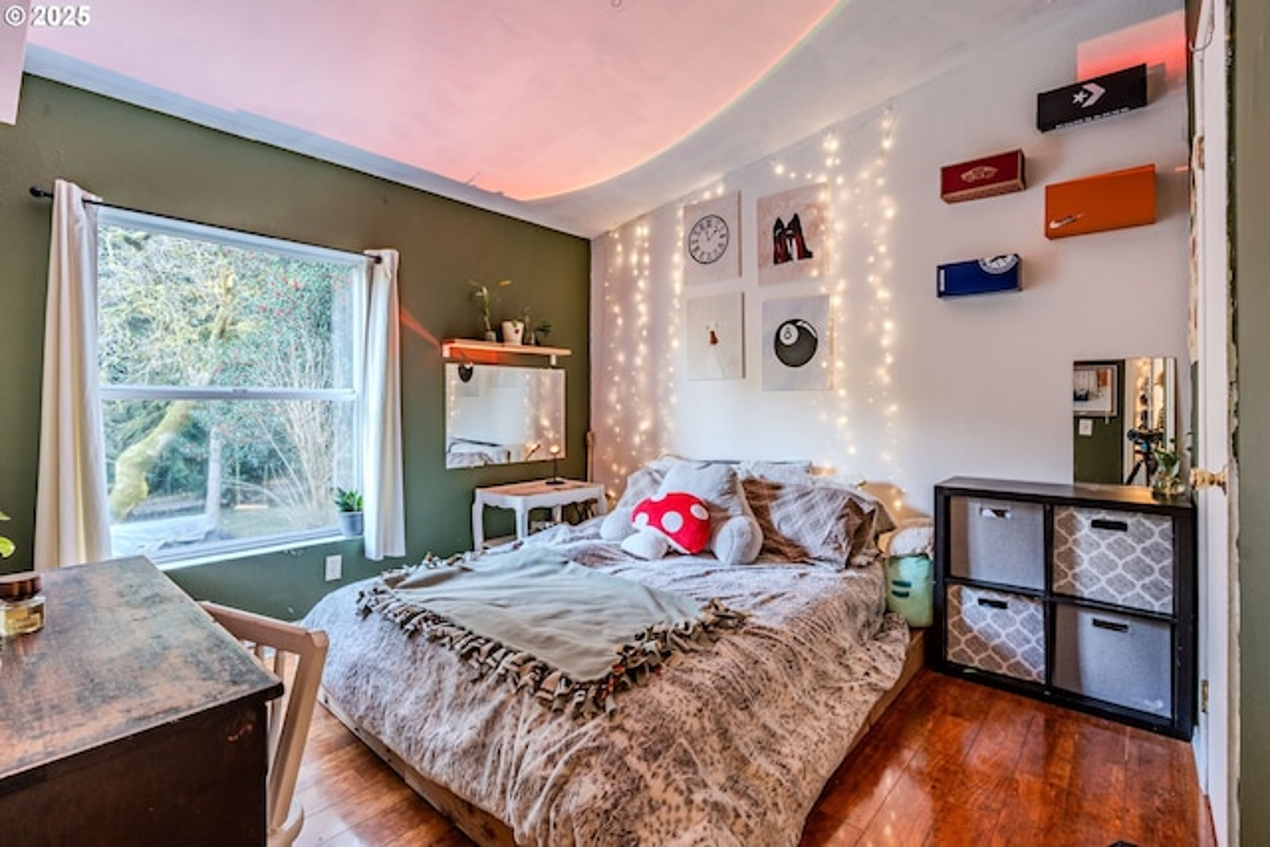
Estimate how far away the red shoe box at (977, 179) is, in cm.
281.1
